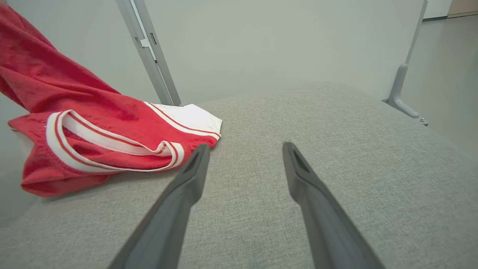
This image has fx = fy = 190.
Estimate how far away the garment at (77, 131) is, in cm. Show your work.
Real span: about 16.9 cm
Edge pixels: (44, 196), (104, 82)
Span in pixels = sqrt((104 - 44)^2 + (196 - 82)^2) = 129 px
Depth = focal length * real span / span in pixels = 190 * 16.9 / 129 = 24.9 cm
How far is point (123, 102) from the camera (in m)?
0.275
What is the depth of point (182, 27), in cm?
59.7
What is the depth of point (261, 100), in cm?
38.9
